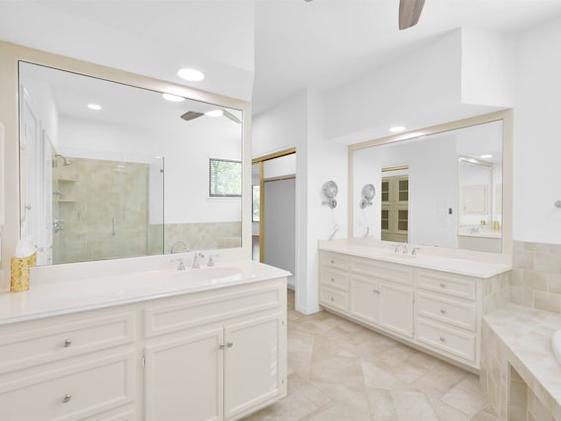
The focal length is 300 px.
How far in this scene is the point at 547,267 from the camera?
2334 mm

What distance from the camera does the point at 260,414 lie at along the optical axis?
6.30 ft

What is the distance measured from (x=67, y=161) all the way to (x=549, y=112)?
139 inches

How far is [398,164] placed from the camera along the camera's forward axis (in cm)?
352

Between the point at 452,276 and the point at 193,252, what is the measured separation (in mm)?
2115

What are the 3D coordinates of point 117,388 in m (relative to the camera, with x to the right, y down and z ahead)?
(-0.78, 0.86, 1.43)

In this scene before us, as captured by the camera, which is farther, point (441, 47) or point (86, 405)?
point (441, 47)

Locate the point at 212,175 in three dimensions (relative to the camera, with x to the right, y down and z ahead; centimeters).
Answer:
(-56, -29, 247)

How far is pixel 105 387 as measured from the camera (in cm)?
141

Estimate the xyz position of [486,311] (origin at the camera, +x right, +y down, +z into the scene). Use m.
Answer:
(1.62, 0.80, 2.31)

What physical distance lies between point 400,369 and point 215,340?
167 cm

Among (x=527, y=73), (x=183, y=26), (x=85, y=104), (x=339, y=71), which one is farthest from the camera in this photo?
(x=339, y=71)

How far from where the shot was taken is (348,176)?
397 centimetres

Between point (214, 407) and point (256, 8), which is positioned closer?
point (214, 407)

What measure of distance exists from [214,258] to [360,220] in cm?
221

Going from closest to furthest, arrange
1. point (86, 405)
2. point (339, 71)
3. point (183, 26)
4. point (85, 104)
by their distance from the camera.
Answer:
point (86, 405) → point (183, 26) → point (85, 104) → point (339, 71)

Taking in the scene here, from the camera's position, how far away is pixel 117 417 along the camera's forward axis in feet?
4.70

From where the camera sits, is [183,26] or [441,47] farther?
[441,47]

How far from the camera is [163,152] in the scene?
2.26 metres

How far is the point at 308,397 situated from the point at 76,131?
238 cm

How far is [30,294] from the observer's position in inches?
61.2

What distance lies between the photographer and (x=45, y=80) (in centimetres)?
181

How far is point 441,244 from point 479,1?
210 centimetres
